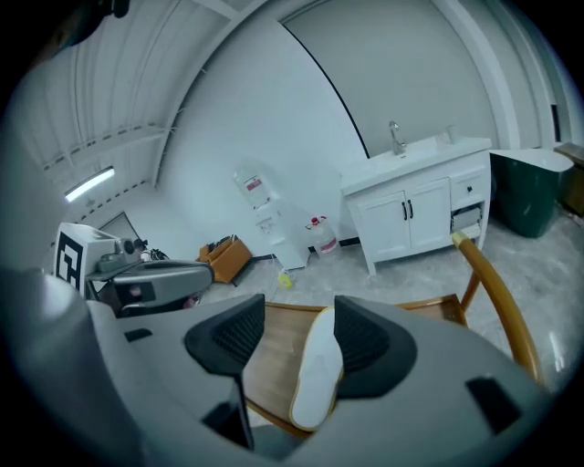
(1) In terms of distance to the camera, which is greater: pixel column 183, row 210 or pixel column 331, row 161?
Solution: Pixel column 183, row 210
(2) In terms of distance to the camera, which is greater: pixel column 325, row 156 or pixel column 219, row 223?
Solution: Pixel column 219, row 223
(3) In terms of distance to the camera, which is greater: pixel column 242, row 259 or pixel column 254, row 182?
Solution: Pixel column 242, row 259
